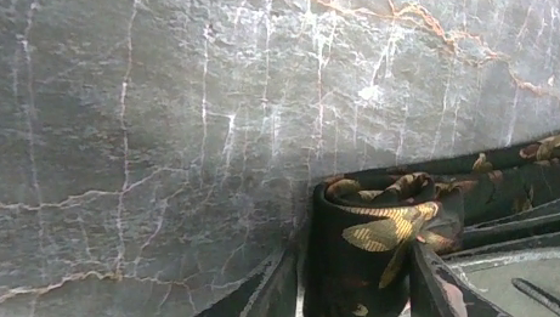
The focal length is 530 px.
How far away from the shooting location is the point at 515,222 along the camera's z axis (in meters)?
0.167

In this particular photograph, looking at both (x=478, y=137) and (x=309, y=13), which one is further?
(x=478, y=137)

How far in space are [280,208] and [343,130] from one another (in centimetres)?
3.0

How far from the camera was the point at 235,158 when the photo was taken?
0.138m

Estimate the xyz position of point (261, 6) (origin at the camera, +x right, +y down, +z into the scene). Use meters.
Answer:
(-0.004, -0.037, 0.135)

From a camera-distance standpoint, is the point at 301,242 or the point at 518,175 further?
the point at 518,175

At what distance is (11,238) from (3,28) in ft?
0.134

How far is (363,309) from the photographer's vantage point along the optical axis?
0.139 m

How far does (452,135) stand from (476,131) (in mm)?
14

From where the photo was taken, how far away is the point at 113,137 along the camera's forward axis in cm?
12.1

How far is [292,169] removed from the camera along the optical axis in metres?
0.148

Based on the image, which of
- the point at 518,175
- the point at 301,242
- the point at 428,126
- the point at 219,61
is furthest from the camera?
the point at 518,175

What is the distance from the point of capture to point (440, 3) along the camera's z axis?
0.169 metres

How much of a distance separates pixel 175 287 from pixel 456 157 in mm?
109

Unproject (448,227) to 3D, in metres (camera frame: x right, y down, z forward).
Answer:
(0.050, 0.021, 0.150)

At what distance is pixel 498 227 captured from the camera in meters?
0.167

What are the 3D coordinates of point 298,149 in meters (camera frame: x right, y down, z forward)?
(0.005, -0.002, 0.148)

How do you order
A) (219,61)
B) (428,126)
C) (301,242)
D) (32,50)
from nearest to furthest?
(32,50)
(219,61)
(301,242)
(428,126)

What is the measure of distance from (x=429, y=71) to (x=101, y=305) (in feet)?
0.392

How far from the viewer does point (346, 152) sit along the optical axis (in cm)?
15.8

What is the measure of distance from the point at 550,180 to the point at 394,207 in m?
0.105

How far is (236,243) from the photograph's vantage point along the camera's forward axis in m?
0.142
